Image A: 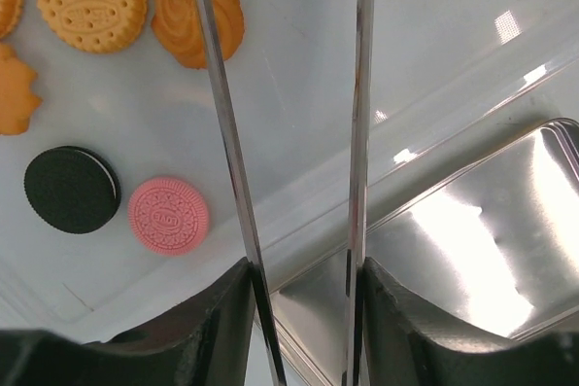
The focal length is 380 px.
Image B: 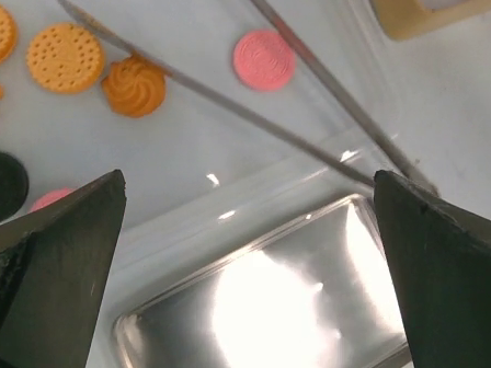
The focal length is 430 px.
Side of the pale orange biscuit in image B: left.
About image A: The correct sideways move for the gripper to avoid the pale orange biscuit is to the right.
